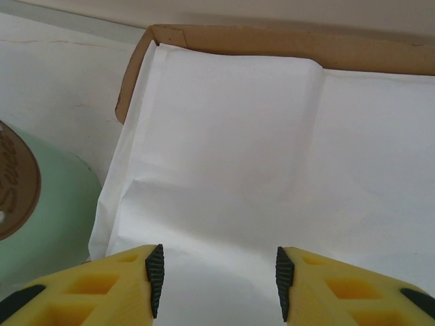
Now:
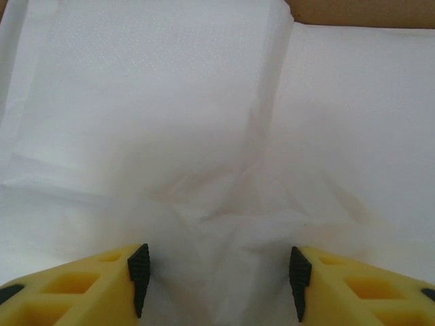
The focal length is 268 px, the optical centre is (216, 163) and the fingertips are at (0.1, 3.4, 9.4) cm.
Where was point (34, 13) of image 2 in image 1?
[155, 62]
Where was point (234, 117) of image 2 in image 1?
[287, 136]
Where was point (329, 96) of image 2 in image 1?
[352, 121]
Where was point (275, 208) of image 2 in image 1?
[315, 196]
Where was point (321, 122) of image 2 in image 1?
[346, 139]
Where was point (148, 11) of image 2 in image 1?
[228, 68]
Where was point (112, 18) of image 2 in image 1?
[204, 71]
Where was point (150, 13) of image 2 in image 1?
[229, 69]
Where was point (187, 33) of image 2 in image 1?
[254, 84]
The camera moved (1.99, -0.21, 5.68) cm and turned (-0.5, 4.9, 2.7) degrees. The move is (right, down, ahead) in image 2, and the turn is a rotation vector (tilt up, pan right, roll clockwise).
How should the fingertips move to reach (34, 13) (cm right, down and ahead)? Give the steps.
Match in image 1: (155, 62)
Lens distortion: small
Corrected for the turn = (155, 62) rotated by (0.5, -4.9, -2.7) degrees = (125, 60)
Shift in x = 125 - 34 = 91 px
Pixels from centre = 125 - 216 = -91 px
Depth = (focal length * move right - pixels from centre * move ahead) / shift = (268 * 1.99 - (-91) * 5.68) / 91 = (533.32 - (-516.88)) / 91 = 1050.2 / 91 = 11.5 cm
Right of the camera = (x - centre x) * depth / focal length = (34 - 216) * 11.5 / 268 = -7.8 cm
Down from the camera = (y - centre y) * depth / focal length = (13 - 163) * 11.5 / 268 = -6.4 cm
From the fingertips = (right, down, depth) - fingertips = (-7.8, -6.4, 11.5) - (0.1, 3.4, 9.4) = (-7.9, -9.8, 2.1) cm
Between the fingers? no
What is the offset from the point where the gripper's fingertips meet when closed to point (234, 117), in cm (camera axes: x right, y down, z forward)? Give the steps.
Match in image 1: (287, 136)
Lens distortion: small
Corrected for the turn = (287, 136) rotated by (0.5, -4.9, -2.7) degrees = (262, 131)
Shift in x = 262 - 234 = 28 px
Pixels from centre = 262 - 216 = 46 px
Depth = (focal length * move right - pixels from centre * move ahead) / shift = (268 * 1.99 - 46 * 5.68) / 28 = (533.32 - 261.28) / 28 = 272.04 / 28 = 9.7 cm
Right of the camera = (x - centre x) * depth / focal length = (234 - 216) * 9.7 / 268 = 0.7 cm
Down from the camera = (y - centre y) * depth / focal length = (117 - 163) * 9.7 / 268 = -1.7 cm
From the fingertips = (right, down, depth) - fingertips = (0.7, -1.7, 9.7) - (0.1, 3.4, 9.4) = (0.6, -5.1, 0.3) cm
Between the fingers? no
